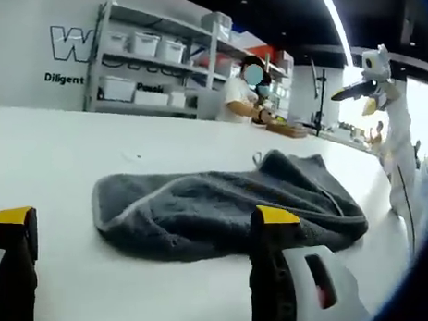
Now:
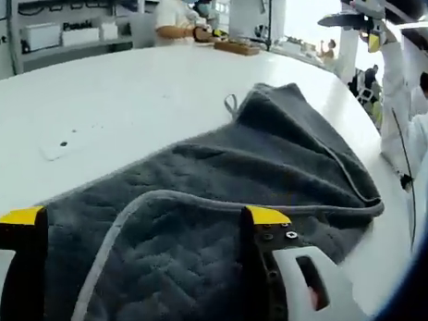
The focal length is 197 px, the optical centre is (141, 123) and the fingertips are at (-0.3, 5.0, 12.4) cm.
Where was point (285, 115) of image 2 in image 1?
[294, 167]
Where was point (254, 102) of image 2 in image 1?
[273, 156]
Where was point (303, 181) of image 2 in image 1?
[300, 204]
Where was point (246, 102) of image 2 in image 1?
[267, 156]
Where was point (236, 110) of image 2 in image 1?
[259, 162]
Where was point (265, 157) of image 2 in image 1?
[272, 187]
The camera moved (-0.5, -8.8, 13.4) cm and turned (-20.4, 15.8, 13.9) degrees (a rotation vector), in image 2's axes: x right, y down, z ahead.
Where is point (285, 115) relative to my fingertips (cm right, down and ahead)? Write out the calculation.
Same point in image 1: (294, 167)
Lens distortion: too large to triangulate
Depth ~ 24.4 cm
Right of the camera ~ 22.2 cm
Down from the camera ~ -1.3 cm
From the fingertips = (right, down, depth) - fingertips = (22.2, -1.3, 24.4) - (-0.3, 5.0, 12.4) = (22.5, -6.3, 12.0) cm
If I closed now, would that point be between the fingertips? no
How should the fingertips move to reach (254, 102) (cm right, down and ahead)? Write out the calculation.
Same point in image 1: (273, 156)
Lens distortion: too large to triangulate
Depth ~ 27.1 cm
Right of the camera ~ 17.8 cm
Down from the camera ~ -3.4 cm
From the fingertips = (right, down, depth) - fingertips = (17.8, -3.4, 27.1) - (-0.3, 5.0, 12.4) = (18.1, -8.4, 14.7) cm
If I closed now, would that point be between the fingertips? no
